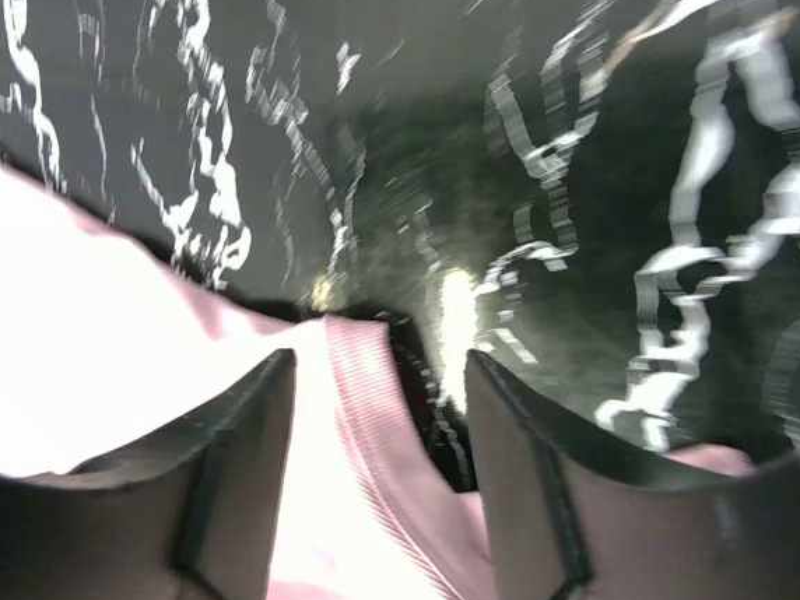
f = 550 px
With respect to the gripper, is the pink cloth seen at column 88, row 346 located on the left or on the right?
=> Left
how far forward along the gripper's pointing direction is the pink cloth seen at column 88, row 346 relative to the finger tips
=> 4.1 inches
